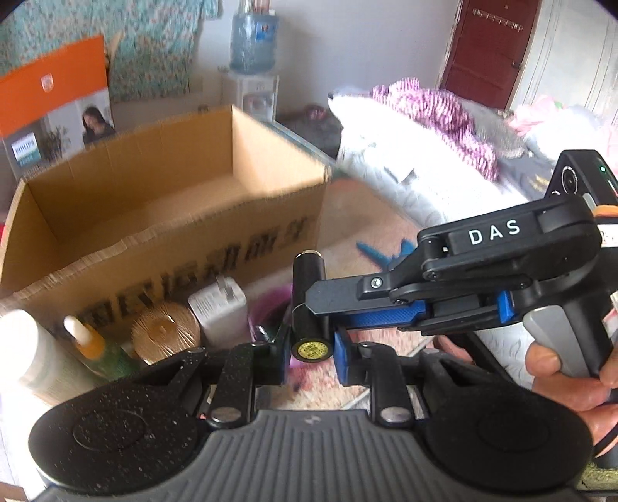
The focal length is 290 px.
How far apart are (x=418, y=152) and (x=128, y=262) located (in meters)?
0.51

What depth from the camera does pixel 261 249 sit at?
260 mm

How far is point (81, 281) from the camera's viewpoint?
0.15m

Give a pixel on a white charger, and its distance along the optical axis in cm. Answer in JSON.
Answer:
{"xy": [218, 309], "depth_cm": 21.7}

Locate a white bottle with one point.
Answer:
(27, 355)

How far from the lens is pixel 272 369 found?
9.6 cm

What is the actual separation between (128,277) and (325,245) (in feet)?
0.74

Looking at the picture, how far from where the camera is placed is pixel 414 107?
512 millimetres

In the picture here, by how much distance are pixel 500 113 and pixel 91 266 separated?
5.352ft

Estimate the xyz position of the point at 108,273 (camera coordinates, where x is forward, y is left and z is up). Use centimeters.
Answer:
(16.4, 14.0, -0.7)

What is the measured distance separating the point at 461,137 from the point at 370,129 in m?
0.21

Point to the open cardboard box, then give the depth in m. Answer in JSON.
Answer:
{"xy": [162, 208], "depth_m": 0.358}

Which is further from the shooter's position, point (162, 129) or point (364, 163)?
point (364, 163)

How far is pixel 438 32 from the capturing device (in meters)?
1.88

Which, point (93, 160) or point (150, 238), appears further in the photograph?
point (93, 160)

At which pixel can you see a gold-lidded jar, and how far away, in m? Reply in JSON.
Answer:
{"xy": [166, 331], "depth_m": 0.199}

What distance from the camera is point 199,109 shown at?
1448 mm

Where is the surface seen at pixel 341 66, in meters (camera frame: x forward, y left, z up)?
(1.782, -0.229, 1.470)

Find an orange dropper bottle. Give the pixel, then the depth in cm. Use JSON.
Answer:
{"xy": [87, 340], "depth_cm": 14.4}

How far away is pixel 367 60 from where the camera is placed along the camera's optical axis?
6.019ft

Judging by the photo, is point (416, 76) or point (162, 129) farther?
point (416, 76)

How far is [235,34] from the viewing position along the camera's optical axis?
1158mm
